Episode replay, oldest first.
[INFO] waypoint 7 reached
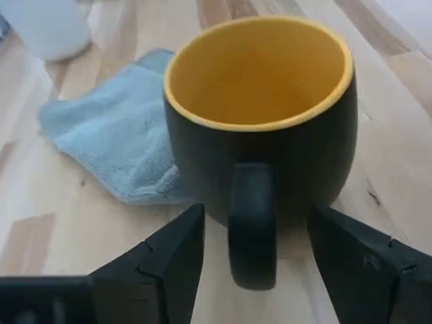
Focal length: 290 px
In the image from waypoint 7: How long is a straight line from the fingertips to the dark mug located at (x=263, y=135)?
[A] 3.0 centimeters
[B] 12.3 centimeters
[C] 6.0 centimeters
A

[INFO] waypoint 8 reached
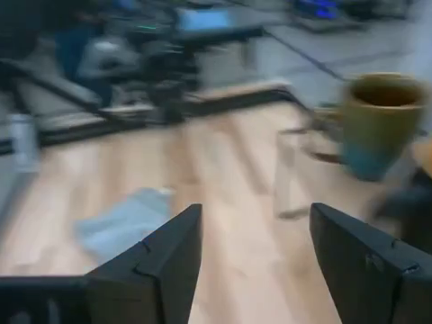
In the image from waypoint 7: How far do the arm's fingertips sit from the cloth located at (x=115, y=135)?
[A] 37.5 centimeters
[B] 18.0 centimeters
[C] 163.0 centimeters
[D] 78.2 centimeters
B

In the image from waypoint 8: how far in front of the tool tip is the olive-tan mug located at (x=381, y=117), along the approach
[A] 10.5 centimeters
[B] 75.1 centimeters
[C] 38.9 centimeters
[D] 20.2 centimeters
D

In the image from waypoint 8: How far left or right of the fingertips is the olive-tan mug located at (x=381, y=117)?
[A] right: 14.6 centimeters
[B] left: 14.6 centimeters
A

